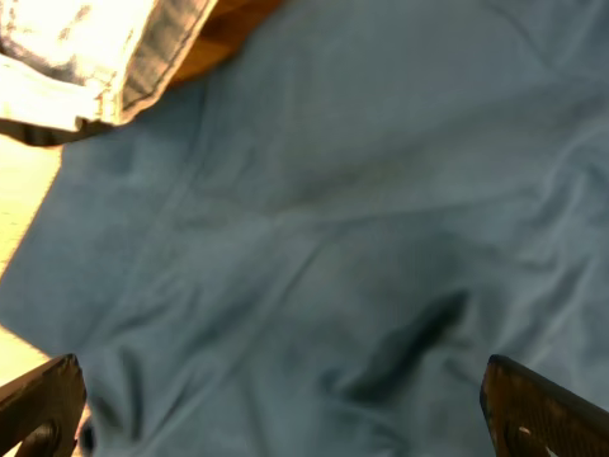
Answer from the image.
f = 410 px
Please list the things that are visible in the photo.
Dark blue fabric, patterned fabric, light surface, two gripper fingertips
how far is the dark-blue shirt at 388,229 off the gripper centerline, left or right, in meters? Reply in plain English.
I'd say 0.067m right.
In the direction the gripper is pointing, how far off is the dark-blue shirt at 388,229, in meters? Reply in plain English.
0.171m in the pointing direction.
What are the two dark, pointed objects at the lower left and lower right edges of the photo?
They appear to be the fingertips of the gripper.
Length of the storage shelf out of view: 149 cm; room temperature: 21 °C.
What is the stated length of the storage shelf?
149 cm
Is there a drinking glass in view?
No, there is no drinking glass in view.
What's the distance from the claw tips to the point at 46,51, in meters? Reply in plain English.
It measures 0.121m.
